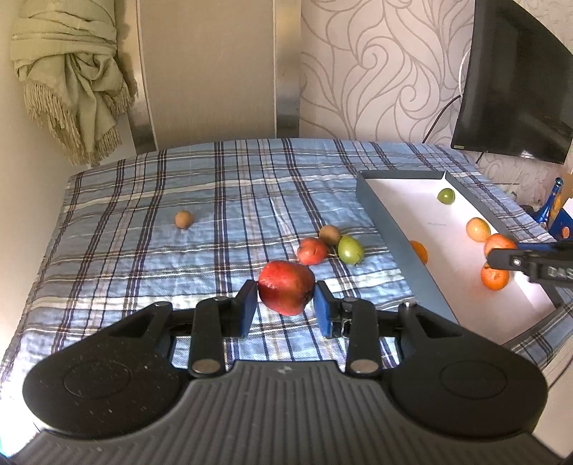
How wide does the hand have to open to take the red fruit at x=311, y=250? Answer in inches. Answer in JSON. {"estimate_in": 1.4}
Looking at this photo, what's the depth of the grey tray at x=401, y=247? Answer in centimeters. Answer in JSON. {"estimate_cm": 26.9}
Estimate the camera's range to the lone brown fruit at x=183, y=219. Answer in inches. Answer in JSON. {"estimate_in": 13.0}
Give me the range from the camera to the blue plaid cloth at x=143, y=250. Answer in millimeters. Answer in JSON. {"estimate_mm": 302}
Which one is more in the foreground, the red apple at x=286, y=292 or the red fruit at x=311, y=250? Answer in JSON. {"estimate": "red apple"}
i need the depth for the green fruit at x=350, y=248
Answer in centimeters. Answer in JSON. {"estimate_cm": 28.2}
